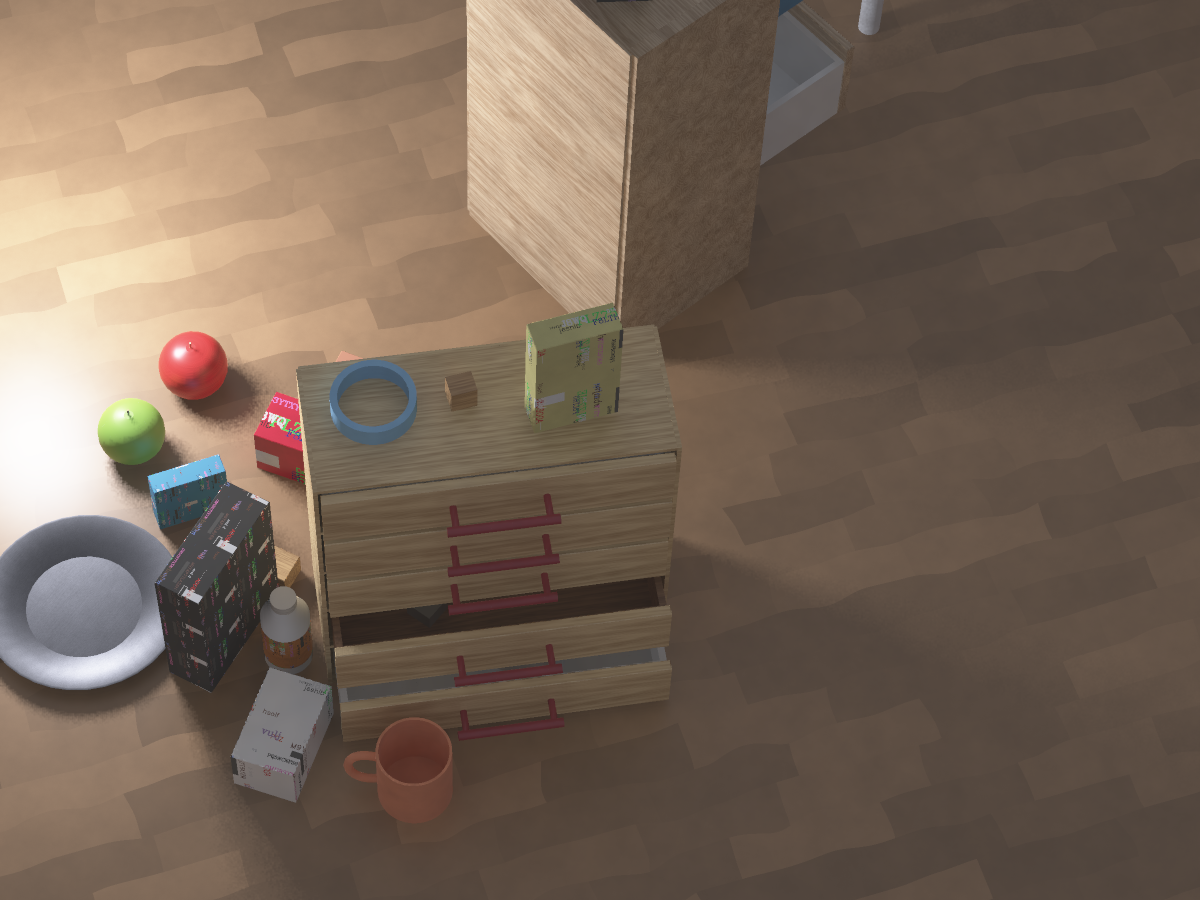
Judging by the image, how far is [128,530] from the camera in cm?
382.5

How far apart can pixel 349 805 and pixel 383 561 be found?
32.5 centimetres

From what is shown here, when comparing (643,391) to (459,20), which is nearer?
(643,391)

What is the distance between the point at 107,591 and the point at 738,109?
922mm

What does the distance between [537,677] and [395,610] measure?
0.180m

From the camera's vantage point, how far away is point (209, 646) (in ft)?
11.982

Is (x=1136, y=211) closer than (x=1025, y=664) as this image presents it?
No

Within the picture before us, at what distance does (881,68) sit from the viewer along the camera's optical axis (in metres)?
4.247

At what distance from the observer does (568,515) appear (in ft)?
11.438

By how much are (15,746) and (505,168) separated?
0.904m

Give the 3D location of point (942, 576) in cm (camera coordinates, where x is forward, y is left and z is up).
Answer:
(384.4, -40.4, -14.9)

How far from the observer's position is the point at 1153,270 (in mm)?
4090

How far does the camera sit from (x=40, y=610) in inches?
148.71

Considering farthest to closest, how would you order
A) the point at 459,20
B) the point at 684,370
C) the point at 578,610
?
1. the point at 459,20
2. the point at 684,370
3. the point at 578,610

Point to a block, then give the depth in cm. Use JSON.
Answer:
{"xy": [461, 391], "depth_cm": 342.1}

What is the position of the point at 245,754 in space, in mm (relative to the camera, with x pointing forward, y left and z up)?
(3616, 394, -338)

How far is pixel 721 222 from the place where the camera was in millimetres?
3932

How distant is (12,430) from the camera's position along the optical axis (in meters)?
3.911

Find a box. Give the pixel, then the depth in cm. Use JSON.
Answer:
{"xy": [573, 367], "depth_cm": 334.7}
